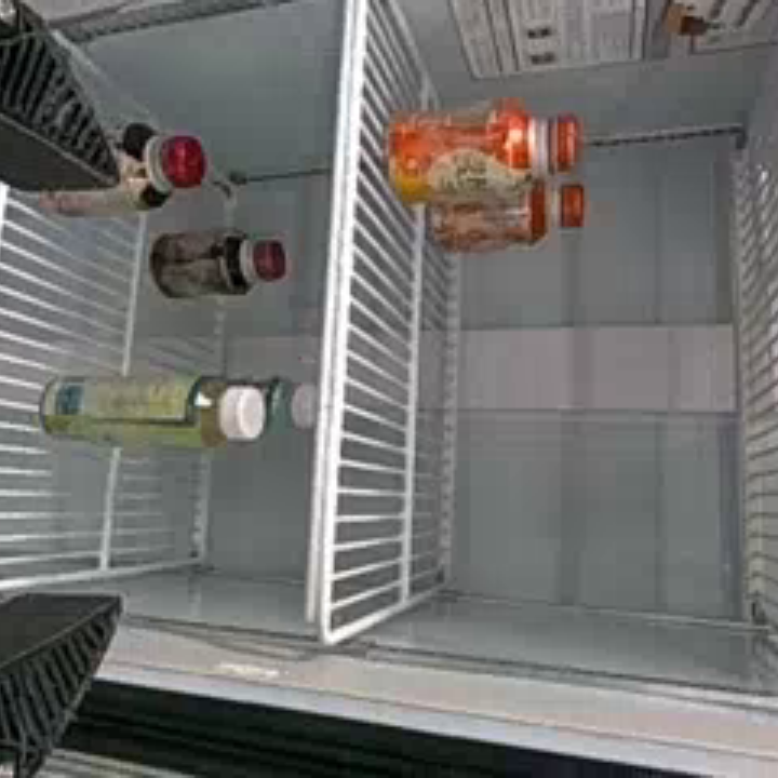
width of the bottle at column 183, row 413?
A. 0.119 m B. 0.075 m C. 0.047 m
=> C
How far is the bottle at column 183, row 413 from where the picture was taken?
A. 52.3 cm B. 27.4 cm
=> A
